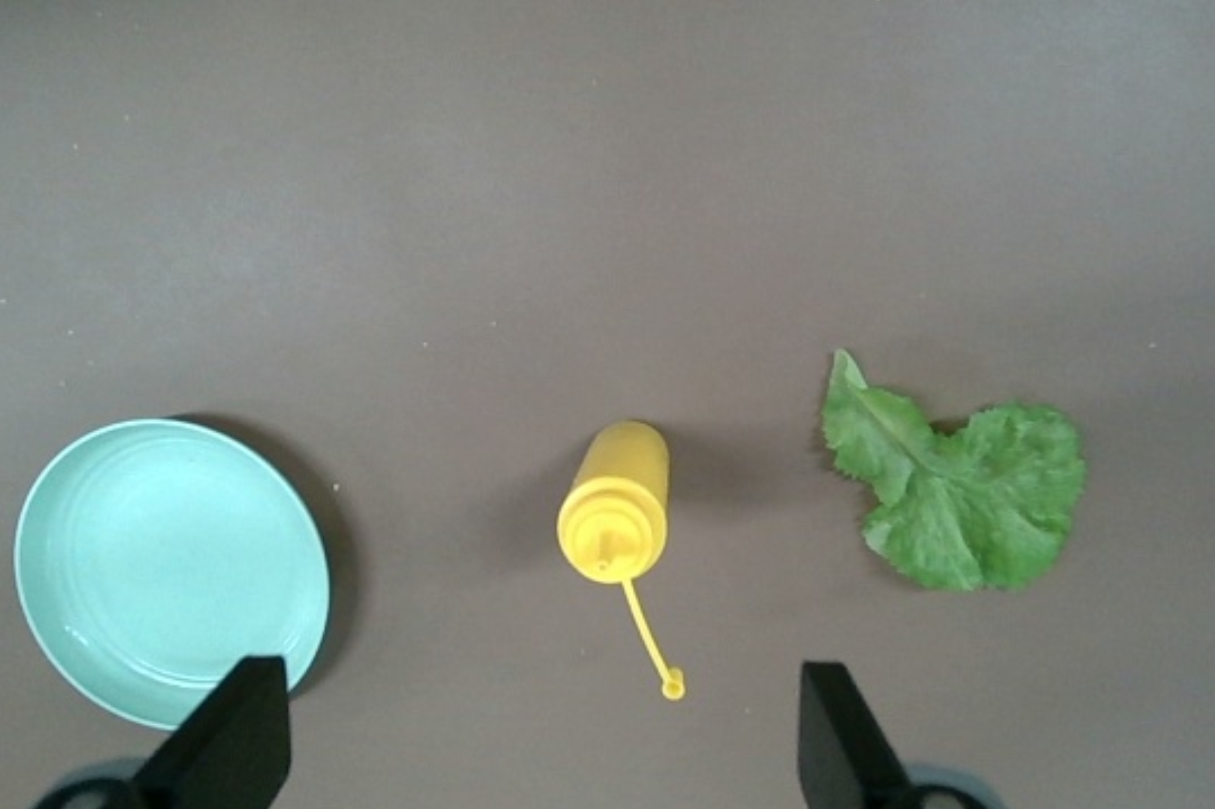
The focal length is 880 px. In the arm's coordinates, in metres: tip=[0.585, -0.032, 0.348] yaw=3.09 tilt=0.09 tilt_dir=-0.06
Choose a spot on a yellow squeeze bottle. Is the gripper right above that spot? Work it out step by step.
Yellow squeeze bottle: at (612, 517)
Where the gripper would land: (642, 397)
Offset right in the picture ≈ -0.006 m
Offset up in the picture ≈ -0.027 m
Picture right, in the arm's axes = (cos(yaw), sin(yaw)) = (cos(3.09), sin(3.09)) = (-0.999, 0.052)
Picture up, in the arm's axes = (-sin(yaw), cos(yaw)) = (-0.052, -0.999)
Move = offset right * picture right + offset up * picture up = -0.006 * (-0.999, 0.052) + (-0.027) * (-0.052, -0.999) = (0.007, 0.027) m
Target = tip + move = (0.585, -0.032) + (0.007, 0.027) = (0.592, -0.005) m
Length of the move = sqrt(0.007^2 + 0.027^2) = 0.028 m
Lined up (within 0.02 m)? 0.028 >= 0.02, so no
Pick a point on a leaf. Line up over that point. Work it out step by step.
Leaf: at (977, 501)
Where the gripper would land: (642, 397)
Offset right in the picture ≈ 0.190 m
Offset up in the picture ≈ -0.058 m
Picture right, in the arm's axes = (cos(yaw), sin(yaw)) = (cos(3.09), sin(3.09)) = (-0.999, 0.052)
Picture up, in the arm's axes = (-sin(yaw), cos(yaw)) = (-0.052, -0.999)
Move = offset right * picture right + offset up * picture up = 0.190 * (-0.999, 0.052) + (-0.058) * (-0.052, -0.999) = (-0.187, 0.068) m
Target = tip + move = (0.585, -0.032) + (-0.187, 0.068) = (0.398, 0.036) m
Length of the move = sqrt((-0.187)^2 + 0.068^2) = 0.199 m
Lined up to begin with (within 0.02 m)? 0.199 >= 0.02, so no
